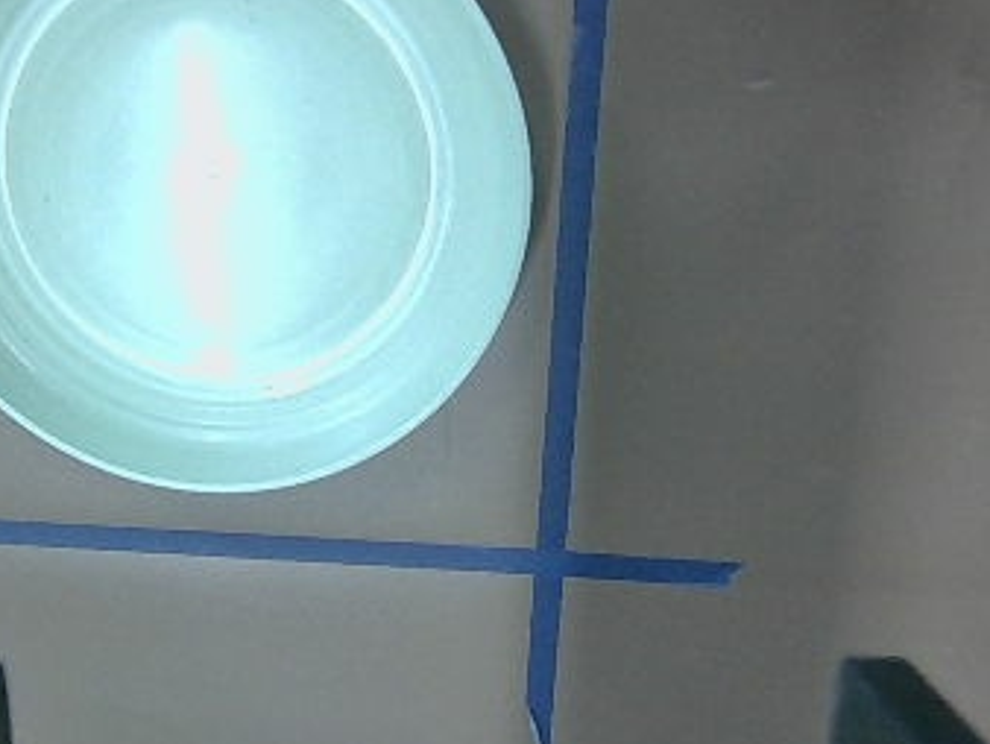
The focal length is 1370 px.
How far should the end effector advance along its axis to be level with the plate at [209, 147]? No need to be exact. 0.28 meters.
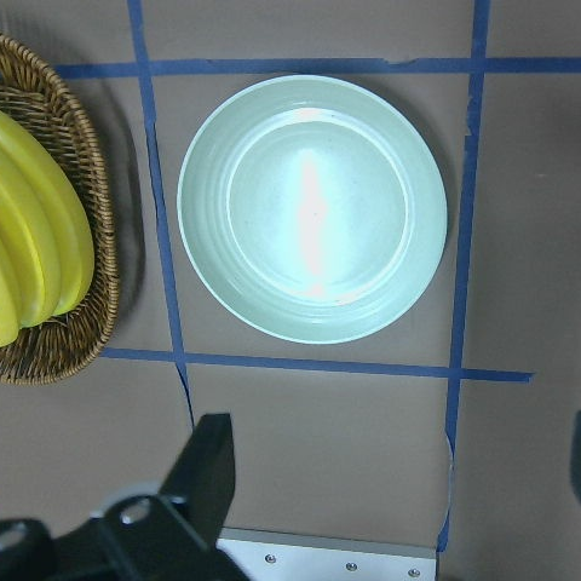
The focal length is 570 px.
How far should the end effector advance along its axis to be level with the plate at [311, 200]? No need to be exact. 0.28 meters.
